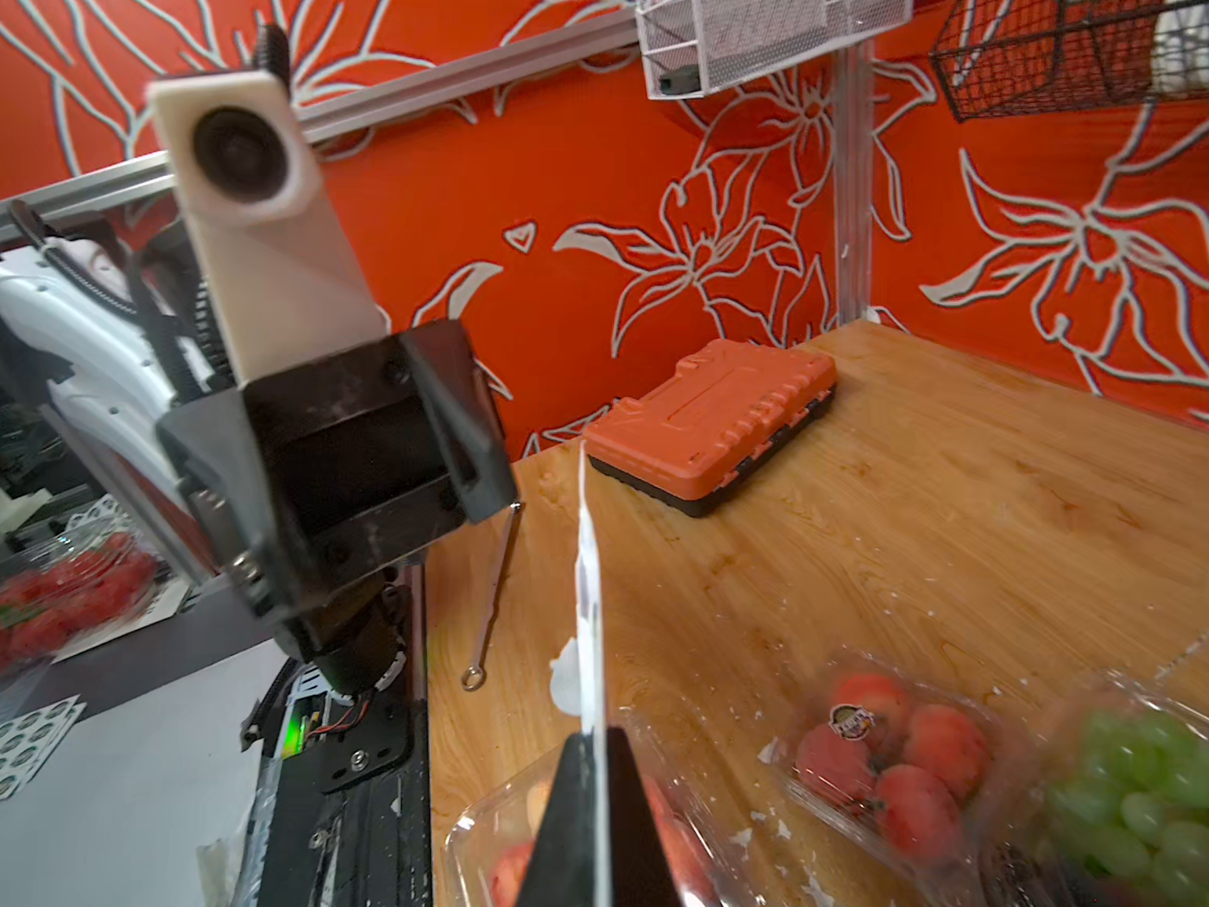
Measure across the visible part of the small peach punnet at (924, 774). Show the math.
Actual span ≈ 10.3 cm
Edge pixels: (863, 849), (982, 704)
Span in the image = √((982 − 863)² + (849 − 704)²) = 188 px
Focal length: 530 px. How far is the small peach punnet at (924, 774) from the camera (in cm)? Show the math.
Depth = focal length × actual span ÷ span in the image = 530 × 10.3 ÷ 188 = 29.0 cm
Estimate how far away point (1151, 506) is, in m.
0.421
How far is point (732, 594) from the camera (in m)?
0.458
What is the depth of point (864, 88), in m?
0.703
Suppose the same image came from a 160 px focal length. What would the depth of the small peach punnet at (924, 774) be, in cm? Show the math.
Depth = focal length × actual span ÷ span in the image = 160 × 10.3 ÷ 188 = 8.8 cm
